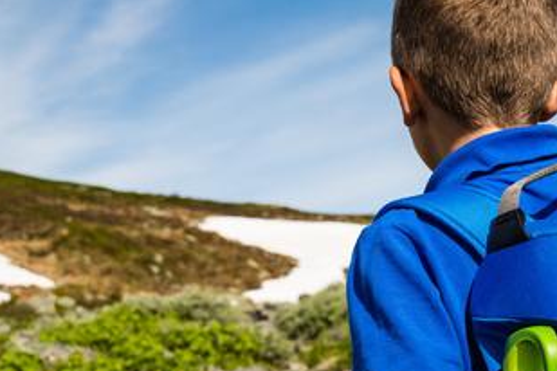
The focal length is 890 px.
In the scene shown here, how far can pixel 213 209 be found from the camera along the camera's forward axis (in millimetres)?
64752

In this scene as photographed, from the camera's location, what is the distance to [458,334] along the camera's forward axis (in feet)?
5.91

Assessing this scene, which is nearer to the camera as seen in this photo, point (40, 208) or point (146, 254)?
point (146, 254)

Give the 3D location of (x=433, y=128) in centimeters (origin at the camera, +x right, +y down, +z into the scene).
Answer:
(36, -13, 207)

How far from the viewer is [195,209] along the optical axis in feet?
207

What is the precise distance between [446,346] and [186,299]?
13.2 m

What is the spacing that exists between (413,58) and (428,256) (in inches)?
18.6

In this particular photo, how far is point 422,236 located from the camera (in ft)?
5.98

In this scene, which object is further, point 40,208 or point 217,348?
point 40,208

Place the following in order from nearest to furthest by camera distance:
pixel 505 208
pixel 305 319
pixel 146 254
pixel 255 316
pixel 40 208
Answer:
pixel 505 208 → pixel 305 319 → pixel 255 316 → pixel 146 254 → pixel 40 208

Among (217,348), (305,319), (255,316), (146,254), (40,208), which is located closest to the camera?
(217,348)

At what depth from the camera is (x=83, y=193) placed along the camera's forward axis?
223 feet

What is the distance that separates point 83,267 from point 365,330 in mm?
32676

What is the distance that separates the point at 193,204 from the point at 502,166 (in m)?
68.6

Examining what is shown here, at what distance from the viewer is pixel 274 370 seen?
37.1 feet

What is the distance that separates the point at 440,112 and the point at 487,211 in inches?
11.1

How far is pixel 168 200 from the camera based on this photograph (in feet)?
235

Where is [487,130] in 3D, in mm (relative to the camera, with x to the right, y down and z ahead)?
(467, -123, 2009)

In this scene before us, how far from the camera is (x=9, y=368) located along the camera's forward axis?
9.11 meters

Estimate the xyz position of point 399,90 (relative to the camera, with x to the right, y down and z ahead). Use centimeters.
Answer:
(28, -22, 207)

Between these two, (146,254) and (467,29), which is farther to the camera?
(146,254)

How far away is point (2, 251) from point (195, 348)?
24.9m

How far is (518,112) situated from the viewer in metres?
2.01
